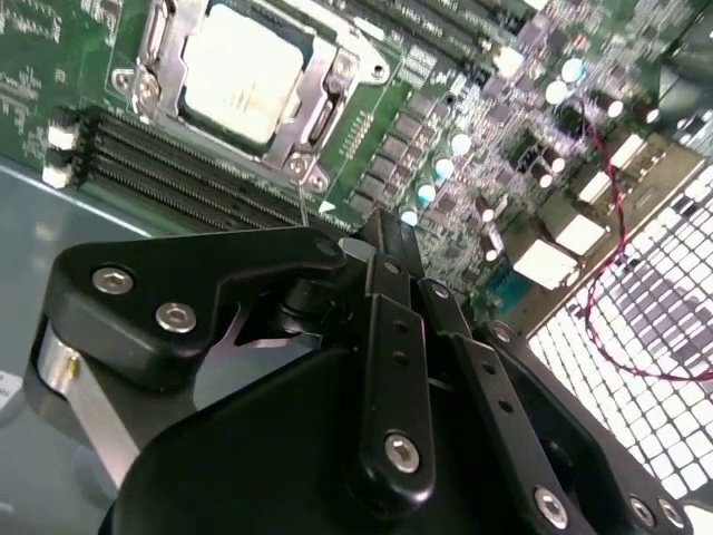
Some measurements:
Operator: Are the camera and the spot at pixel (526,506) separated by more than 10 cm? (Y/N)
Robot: N.
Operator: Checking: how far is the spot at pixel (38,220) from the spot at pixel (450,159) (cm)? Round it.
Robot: It comes to 19 cm.
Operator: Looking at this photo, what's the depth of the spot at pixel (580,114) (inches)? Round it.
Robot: Its depth is about 7 in.
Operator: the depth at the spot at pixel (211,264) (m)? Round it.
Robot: That's 0.09 m.
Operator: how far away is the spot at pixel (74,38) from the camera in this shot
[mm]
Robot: 182 mm, roughly.
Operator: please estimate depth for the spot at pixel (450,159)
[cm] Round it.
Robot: It's about 19 cm away.
